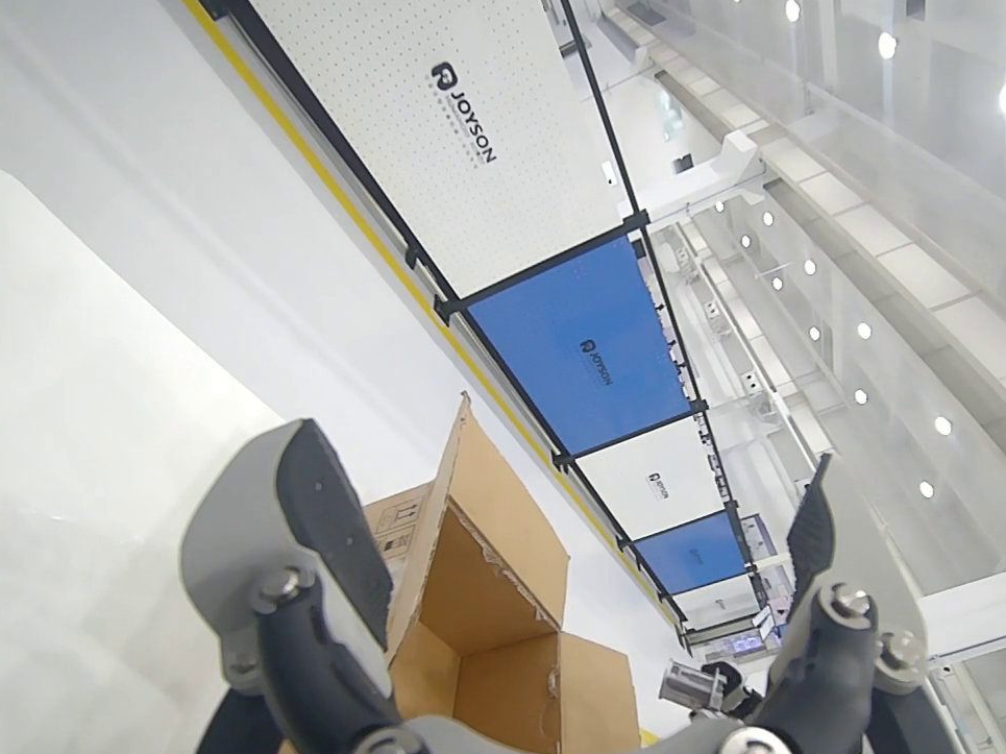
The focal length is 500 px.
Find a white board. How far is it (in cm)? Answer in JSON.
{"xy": [490, 165], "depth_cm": 216.4}
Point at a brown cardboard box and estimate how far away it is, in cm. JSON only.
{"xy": [481, 651], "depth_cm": 67.4}
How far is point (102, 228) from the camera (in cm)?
103.3
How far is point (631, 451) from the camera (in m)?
3.713
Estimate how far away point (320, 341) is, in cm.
163.1
